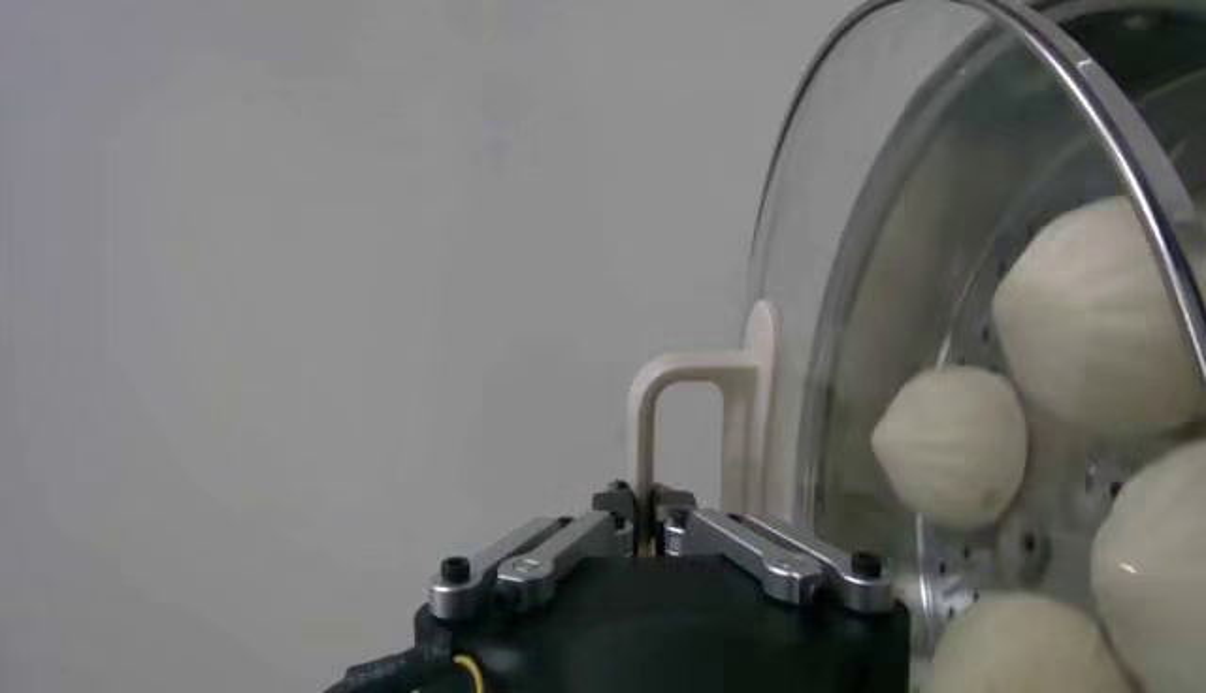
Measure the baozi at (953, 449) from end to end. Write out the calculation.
Physical size ≈ 7.2 cm
Endpoints: (914, 511), (1000, 376)
Size in the image = √((1000 - 914)² + (511 - 376)²) = 160 px
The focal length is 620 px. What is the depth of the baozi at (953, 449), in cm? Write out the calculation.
Depth = focal length × physical size / size in the image = 620 × 7.2 / 160 = 27.9 cm
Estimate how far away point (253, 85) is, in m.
0.55
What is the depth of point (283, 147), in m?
0.55
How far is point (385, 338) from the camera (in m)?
0.55
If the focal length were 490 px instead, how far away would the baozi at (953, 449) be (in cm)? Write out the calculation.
Depth = focal length × physical size / size in the image = 490 × 7.2 / 160 = 22.1 cm
